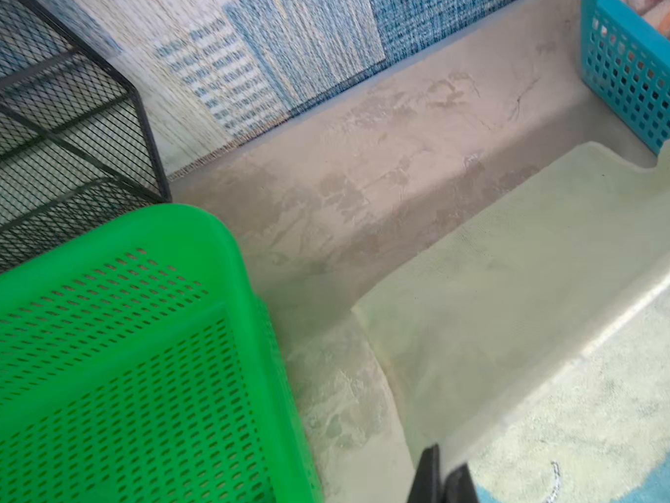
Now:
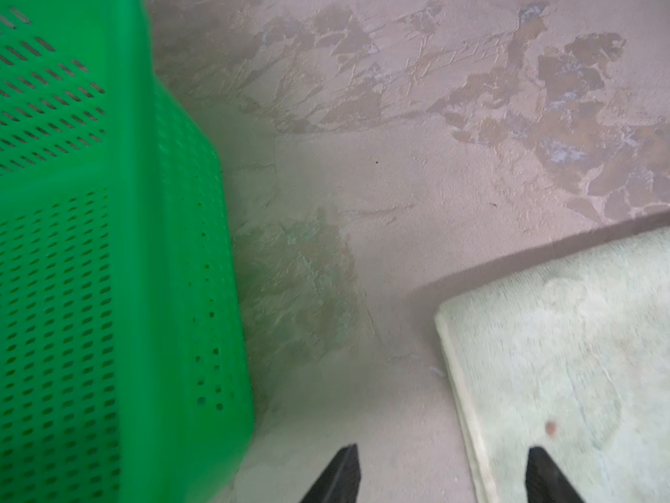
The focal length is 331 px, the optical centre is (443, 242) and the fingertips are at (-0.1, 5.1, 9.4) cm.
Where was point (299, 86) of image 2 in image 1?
[316, 238]
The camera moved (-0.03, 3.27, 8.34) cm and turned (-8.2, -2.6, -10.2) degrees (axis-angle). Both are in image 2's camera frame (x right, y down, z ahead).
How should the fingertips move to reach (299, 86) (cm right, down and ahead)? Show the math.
In image 1: (316, 238)
Lens distortion: small, but non-square pixels can throw off triangulation
Depth ≈ 22.8 cm
Right of the camera ≈ -9.8 cm
Down from the camera ≈ -10.0 cm
Offset = (right, down, depth) − fingertips = (-9.8, -10.0, 22.8) − (-0.1, 5.1, 9.4) = (-9.7, -15.1, 13.4) cm
If I closed now, would that point be between the fingertips? no
